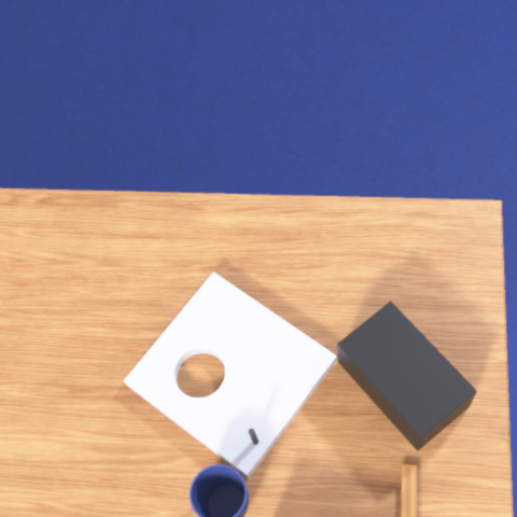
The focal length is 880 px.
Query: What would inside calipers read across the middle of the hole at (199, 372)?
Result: 5 cm.
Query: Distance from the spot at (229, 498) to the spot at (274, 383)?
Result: 11 cm.
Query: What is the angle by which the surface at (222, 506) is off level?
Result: 0°.
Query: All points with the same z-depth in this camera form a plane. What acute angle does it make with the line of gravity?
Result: 65°.
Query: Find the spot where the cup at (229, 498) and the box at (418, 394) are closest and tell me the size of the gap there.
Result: 13 cm.
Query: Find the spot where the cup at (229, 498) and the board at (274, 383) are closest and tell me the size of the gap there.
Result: 1 cm.
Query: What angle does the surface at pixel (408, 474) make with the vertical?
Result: 90°.
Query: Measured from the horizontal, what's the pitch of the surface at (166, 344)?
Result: 0°.
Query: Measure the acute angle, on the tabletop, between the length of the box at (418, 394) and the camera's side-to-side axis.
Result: 52°.
